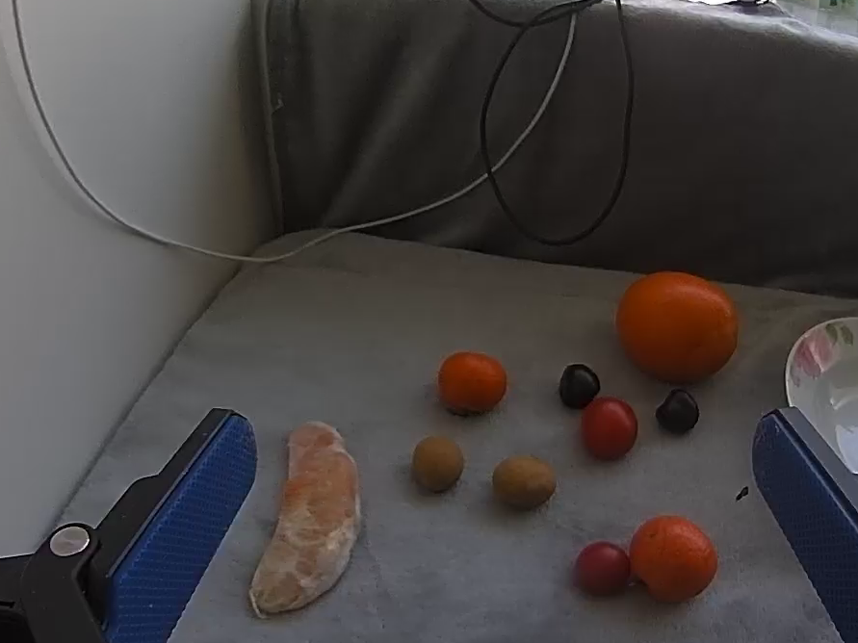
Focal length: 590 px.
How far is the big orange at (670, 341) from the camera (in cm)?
34.4
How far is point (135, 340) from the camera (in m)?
0.298
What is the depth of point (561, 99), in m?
0.399
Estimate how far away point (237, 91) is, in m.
0.390
